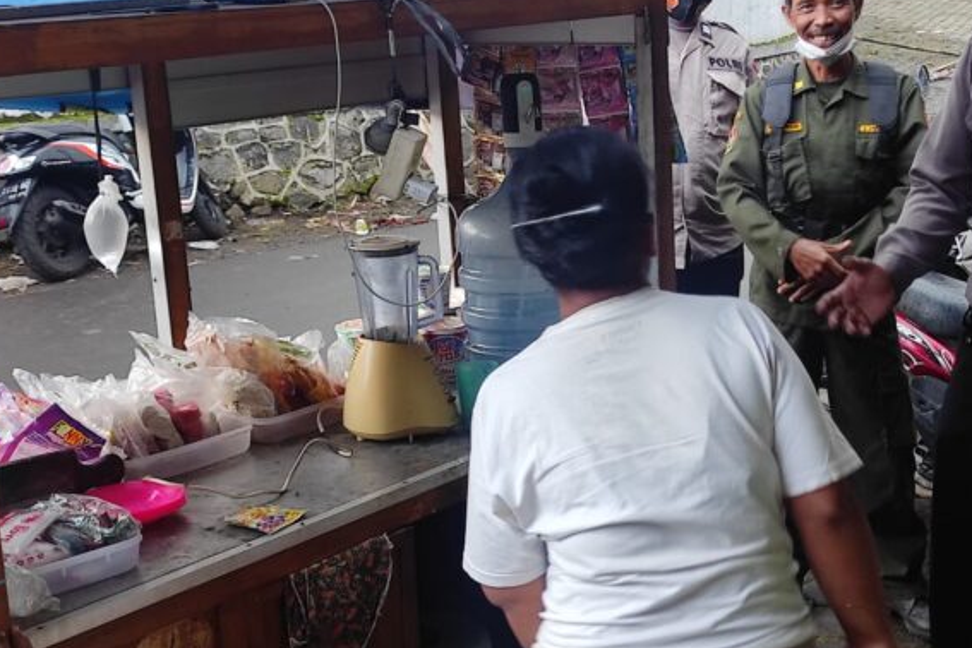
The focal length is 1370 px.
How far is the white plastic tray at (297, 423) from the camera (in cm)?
305.5
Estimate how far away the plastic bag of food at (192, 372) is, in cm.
302.7
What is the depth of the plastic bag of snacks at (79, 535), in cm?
229.3
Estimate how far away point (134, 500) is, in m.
2.576
